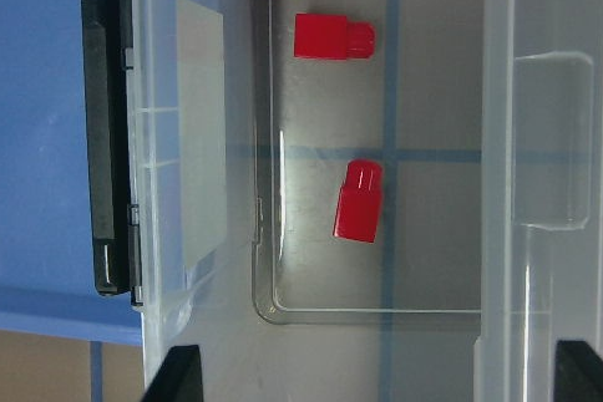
[request] Longest visible extent of the red block at (x=360, y=192)? Round it. Spell it out.
[reply] six centimetres
[request] gripper aperture needed for the red block at (x=360, y=192)? Round it. Spell it out.
[reply] three centimetres
[request] What's the camera's distance to the red block at (x=360, y=192)? Round it. Spell it out.
[reply] forty-one centimetres
